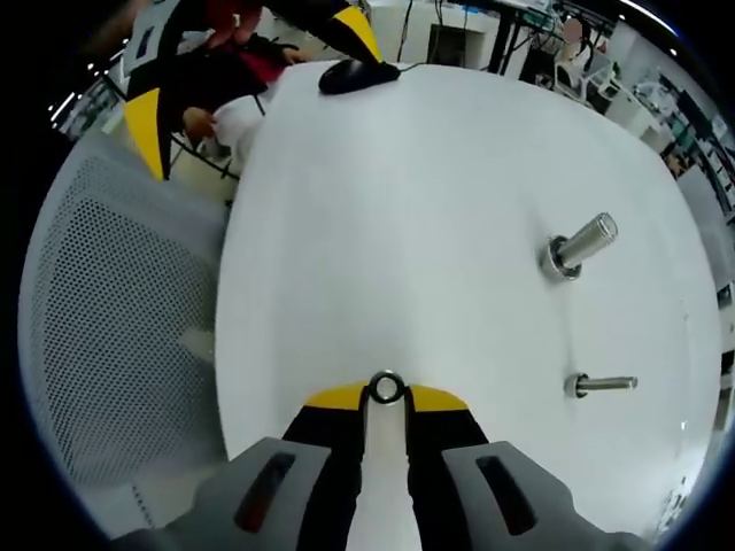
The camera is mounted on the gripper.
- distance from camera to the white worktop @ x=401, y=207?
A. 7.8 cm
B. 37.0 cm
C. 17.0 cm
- C
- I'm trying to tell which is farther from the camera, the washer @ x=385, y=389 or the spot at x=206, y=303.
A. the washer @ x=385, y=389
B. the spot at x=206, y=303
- B
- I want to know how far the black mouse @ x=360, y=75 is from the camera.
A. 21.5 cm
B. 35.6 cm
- A
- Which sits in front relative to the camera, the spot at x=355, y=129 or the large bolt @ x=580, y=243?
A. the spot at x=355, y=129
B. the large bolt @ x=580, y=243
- B
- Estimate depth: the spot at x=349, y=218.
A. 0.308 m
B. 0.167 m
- B
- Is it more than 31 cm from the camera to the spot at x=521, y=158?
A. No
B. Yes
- A
